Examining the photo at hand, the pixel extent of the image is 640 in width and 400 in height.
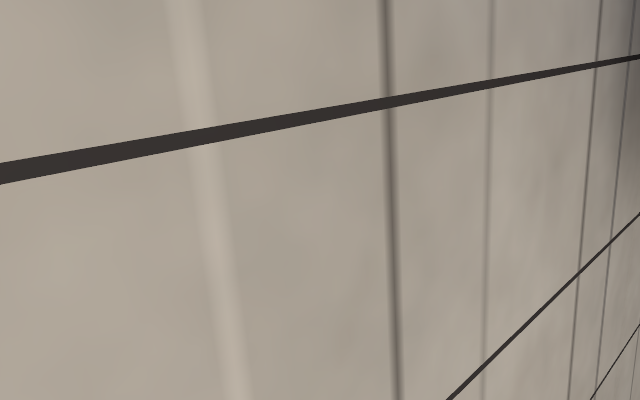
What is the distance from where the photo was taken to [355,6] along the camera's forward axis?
1.470 feet

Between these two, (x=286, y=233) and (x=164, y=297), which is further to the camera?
(x=286, y=233)

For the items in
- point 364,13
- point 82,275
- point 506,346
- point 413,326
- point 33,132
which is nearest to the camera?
point 33,132

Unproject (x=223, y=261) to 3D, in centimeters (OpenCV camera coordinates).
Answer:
(-7.7, 4.9, 38.6)

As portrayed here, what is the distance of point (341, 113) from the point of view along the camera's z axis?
0.456 metres

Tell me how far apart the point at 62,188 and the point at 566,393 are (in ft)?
3.941

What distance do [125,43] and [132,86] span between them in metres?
0.027

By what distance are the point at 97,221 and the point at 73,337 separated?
3.01 inches

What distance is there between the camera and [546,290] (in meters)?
0.928

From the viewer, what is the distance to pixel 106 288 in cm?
32.3

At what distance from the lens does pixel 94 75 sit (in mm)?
297

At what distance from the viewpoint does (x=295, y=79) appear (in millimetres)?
411

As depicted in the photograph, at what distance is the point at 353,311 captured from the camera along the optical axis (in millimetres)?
515

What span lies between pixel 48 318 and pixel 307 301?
0.743 feet

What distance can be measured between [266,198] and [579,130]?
0.759 meters

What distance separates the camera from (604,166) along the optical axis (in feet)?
3.520

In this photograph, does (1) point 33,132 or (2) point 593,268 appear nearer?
(1) point 33,132

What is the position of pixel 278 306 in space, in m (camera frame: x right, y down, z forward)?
(-0.037, 0.096, 0.436)

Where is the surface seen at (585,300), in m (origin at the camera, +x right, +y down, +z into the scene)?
(0.617, 0.234, 1.125)

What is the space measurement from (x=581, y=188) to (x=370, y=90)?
702mm

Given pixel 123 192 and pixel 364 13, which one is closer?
pixel 123 192

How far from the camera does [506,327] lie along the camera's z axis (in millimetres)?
816

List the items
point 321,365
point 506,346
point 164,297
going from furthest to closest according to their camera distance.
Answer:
point 506,346
point 321,365
point 164,297
